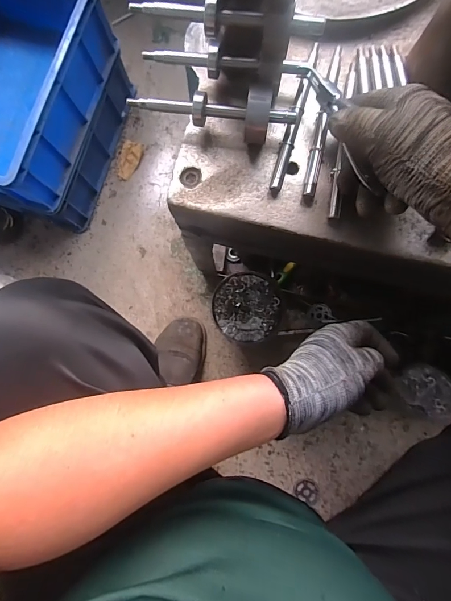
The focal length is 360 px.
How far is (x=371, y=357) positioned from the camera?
1.103 ft

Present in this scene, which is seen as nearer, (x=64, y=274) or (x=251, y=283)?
(x=251, y=283)

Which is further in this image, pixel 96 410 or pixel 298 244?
pixel 298 244

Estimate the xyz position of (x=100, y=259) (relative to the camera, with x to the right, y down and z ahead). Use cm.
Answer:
(-28.6, -9.6, 79.5)

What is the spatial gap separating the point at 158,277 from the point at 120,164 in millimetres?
288

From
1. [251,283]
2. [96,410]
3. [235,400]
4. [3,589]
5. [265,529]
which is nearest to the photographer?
[96,410]

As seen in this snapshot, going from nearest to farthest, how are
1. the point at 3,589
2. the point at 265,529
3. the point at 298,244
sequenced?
the point at 265,529 → the point at 3,589 → the point at 298,244

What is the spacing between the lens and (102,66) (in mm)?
645

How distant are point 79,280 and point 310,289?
0.51 metres

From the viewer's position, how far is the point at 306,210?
1.145 ft

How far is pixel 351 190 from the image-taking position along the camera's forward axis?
33.3cm

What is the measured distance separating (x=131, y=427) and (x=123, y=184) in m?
0.67

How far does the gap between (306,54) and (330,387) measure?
0.33 m

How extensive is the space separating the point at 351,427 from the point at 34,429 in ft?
2.17

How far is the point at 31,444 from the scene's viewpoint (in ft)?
0.80

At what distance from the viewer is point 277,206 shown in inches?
13.72

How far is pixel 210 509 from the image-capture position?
1.154 ft

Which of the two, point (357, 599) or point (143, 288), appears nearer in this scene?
point (357, 599)

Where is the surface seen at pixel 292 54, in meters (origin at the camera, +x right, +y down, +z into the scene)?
(0.071, -0.262, 0.361)

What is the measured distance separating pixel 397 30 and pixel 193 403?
1.404ft

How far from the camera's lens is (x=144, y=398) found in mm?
288

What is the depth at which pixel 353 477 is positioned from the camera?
0.76m

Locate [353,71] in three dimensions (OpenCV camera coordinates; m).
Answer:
(0.129, -0.232, 0.348)
